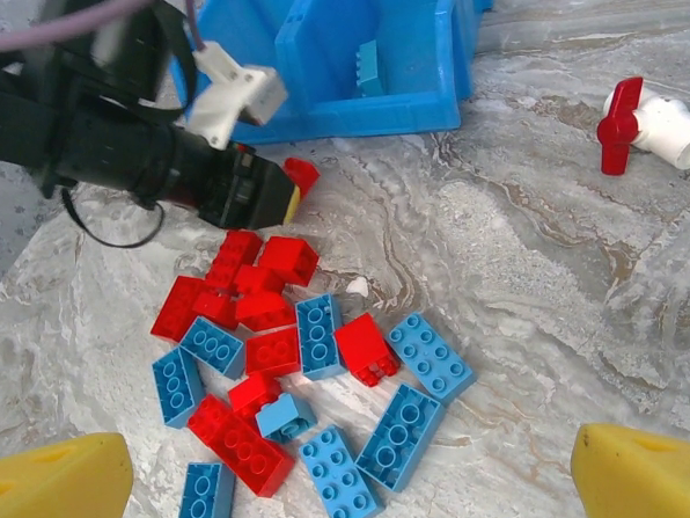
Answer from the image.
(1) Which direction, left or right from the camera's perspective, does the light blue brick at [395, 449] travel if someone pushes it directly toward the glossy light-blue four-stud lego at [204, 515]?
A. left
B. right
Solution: A.
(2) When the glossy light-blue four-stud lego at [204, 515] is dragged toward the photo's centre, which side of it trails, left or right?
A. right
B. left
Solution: B.
